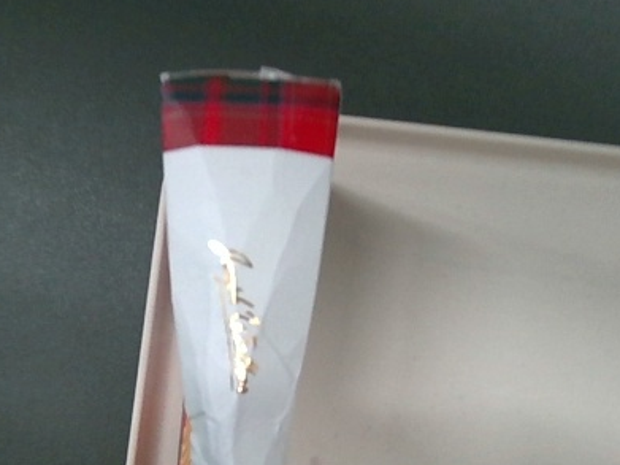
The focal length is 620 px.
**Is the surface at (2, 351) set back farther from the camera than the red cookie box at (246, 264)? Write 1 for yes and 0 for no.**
1

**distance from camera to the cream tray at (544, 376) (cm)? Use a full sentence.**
The cream tray at (544, 376) lies at roughly 23.4 cm from the camera.

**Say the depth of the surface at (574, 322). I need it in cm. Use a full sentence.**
From the viewpoint of this photo, the surface at (574, 322) is 23.8 cm away.

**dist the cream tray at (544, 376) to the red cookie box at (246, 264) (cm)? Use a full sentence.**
The segment joining the cream tray at (544, 376) and the red cookie box at (246, 264) has a length of 15.5 cm.

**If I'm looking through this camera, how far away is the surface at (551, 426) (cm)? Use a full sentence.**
From where the picture was taken, the surface at (551, 426) is about 23.2 cm away.

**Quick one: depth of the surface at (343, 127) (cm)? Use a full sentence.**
In camera coordinates, the surface at (343, 127) has a depth of 24.1 cm.

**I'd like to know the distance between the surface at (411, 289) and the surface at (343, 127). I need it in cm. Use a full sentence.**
The surface at (411, 289) and the surface at (343, 127) sit about 6.7 cm from each other.

